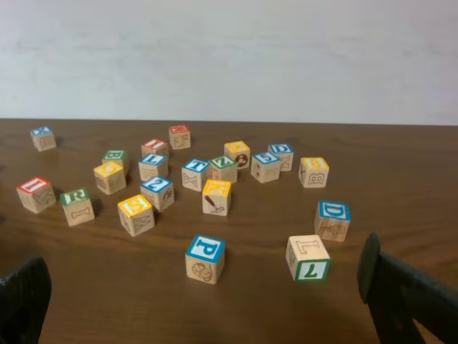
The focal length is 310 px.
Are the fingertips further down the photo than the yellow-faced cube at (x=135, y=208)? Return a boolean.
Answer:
True.
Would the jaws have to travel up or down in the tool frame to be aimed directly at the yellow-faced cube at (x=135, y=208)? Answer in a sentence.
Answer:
Shift down.
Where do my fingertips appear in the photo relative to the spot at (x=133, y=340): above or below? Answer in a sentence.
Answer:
In the photo, the fingertips are above the spot at (x=133, y=340).
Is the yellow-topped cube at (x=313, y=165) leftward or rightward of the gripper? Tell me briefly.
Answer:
Confirmed: right.
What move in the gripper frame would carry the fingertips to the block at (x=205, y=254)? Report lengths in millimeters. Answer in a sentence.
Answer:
Move the gripper 3 mm to the right, 117 mm down and 155 mm forward.
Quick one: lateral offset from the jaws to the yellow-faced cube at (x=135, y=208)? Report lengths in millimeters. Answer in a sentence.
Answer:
It's 75 mm to the left.
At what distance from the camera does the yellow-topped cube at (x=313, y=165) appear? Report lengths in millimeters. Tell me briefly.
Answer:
413 mm, roughly.
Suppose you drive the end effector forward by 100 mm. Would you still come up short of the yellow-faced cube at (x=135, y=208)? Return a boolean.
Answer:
true
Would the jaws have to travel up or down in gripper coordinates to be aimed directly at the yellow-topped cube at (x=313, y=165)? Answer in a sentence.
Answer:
Go down.
